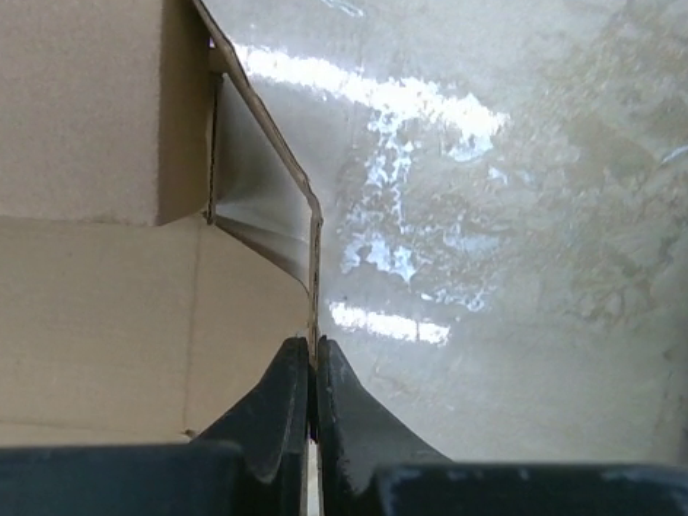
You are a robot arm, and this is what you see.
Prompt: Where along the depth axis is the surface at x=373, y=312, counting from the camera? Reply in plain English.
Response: Somewhere near 230 mm.

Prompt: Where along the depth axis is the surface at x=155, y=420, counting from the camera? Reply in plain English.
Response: Somewhere near 224 mm.

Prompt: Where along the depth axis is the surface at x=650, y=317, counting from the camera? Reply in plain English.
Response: Somewhere near 246 mm.

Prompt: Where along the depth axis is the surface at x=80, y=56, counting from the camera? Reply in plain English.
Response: Somewhere near 114 mm.

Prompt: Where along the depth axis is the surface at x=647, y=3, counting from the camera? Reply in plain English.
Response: Somewhere near 216 mm.

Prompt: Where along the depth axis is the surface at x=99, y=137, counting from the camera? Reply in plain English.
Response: Somewhere near 119 mm.

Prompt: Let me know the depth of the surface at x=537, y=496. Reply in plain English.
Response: The surface at x=537, y=496 sits about 32 mm away.

